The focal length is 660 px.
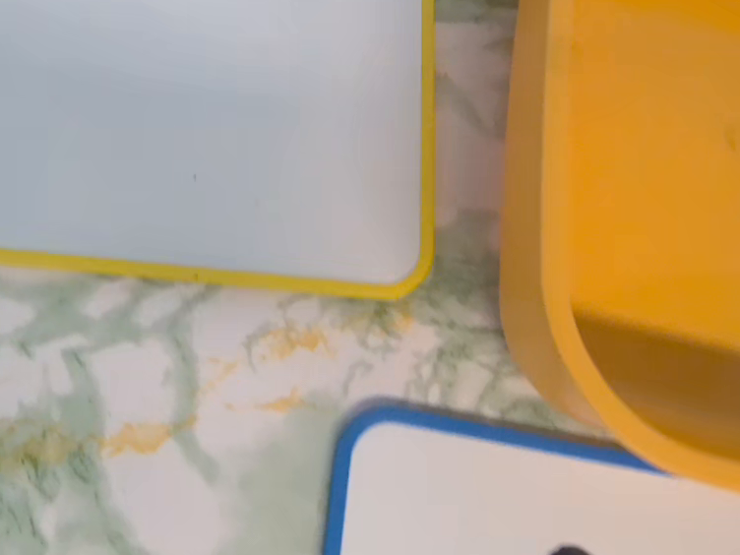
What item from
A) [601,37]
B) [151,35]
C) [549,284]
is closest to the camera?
[549,284]

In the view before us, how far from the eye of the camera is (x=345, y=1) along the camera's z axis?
29.5 centimetres

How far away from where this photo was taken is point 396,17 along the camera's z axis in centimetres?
29.9

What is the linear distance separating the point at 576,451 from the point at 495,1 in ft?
0.593

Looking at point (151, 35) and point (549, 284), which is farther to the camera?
point (151, 35)

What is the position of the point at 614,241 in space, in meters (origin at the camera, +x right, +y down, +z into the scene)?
(0.095, -0.016, 0.304)

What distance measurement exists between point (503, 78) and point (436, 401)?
0.440 feet

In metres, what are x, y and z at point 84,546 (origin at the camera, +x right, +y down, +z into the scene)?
(-0.105, 0.093, 0.234)

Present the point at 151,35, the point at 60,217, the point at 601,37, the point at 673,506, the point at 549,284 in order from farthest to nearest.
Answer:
1. the point at 601,37
2. the point at 673,506
3. the point at 151,35
4. the point at 60,217
5. the point at 549,284

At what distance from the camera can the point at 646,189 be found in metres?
0.311

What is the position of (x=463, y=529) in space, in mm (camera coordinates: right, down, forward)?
(31, 86, 272)

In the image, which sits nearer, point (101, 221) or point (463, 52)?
point (101, 221)

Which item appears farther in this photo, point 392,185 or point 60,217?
point 392,185

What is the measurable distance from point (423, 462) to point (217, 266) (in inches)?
4.13

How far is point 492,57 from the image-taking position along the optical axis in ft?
1.008

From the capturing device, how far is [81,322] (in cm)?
24.5

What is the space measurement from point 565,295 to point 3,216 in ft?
0.673

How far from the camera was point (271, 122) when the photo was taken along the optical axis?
10.90 inches

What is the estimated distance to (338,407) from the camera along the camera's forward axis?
0.267 metres

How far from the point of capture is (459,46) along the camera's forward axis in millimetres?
304

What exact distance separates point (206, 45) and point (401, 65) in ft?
0.282

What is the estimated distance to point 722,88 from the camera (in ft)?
1.076

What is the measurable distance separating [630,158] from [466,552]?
16.5 centimetres
